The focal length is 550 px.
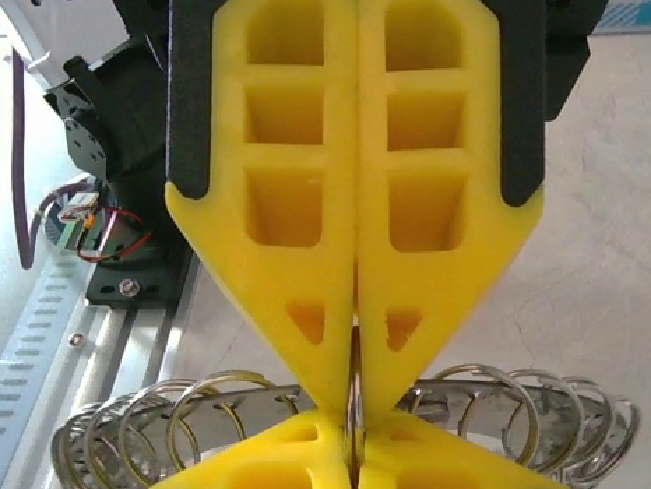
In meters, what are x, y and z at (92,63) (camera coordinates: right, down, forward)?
(-0.142, -0.110, 0.336)

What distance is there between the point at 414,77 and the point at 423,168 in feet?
0.041

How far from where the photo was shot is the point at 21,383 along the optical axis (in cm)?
37.8

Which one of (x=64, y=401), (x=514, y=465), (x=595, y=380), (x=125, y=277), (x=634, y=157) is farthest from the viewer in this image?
(x=634, y=157)

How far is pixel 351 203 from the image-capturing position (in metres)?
0.074

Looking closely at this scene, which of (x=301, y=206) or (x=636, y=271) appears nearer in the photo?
(x=301, y=206)

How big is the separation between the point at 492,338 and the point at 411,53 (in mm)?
309

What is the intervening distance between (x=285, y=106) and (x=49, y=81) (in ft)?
1.020

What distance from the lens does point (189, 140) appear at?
0.245ft

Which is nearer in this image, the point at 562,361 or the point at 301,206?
the point at 301,206

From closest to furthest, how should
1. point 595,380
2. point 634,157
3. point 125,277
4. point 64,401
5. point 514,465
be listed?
point 514,465, point 595,380, point 64,401, point 125,277, point 634,157

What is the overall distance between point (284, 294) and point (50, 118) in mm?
582

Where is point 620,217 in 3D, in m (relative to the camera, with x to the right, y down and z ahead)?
(0.225, -0.021, 0.407)

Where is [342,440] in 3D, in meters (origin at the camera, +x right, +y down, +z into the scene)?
(0.003, 0.028, 0.078)

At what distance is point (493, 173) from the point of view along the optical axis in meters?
0.072

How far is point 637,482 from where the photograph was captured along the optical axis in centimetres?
29.5

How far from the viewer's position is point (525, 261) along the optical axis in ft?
1.288

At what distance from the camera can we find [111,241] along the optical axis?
1.412 ft

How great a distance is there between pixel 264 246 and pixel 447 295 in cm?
2.5

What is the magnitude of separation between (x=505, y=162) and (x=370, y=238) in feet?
0.067

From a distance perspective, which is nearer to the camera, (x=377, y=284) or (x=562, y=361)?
(x=377, y=284)

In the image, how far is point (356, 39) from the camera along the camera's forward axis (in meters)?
0.075

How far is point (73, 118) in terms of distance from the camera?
1.136ft
